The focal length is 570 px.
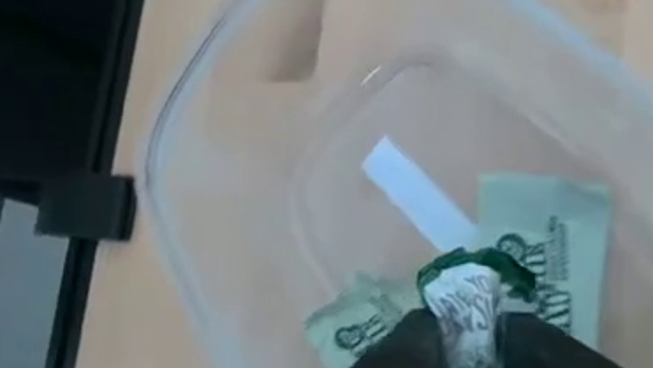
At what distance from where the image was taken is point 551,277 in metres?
0.129

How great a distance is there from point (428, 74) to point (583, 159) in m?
0.052

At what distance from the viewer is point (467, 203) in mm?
151

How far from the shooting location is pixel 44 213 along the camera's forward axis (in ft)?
0.797

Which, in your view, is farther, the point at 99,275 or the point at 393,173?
the point at 99,275

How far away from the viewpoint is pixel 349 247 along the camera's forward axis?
0.554 feet

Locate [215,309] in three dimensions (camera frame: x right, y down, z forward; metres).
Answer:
(-0.036, 0.042, 0.193)

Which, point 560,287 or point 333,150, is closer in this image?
point 560,287

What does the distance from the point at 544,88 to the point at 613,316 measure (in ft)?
0.200

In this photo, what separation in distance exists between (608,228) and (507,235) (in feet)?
0.079

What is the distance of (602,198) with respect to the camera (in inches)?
5.14

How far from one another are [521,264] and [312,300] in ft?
0.222

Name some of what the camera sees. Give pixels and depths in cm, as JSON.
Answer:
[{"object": "bin", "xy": [213, 124], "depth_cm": 21.1}]

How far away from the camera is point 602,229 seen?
0.127 metres

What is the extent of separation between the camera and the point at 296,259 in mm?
179

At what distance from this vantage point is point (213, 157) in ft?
0.682

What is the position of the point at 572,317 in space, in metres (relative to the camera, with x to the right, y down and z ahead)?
(0.057, 0.031, 0.124)

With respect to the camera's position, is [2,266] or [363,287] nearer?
[363,287]
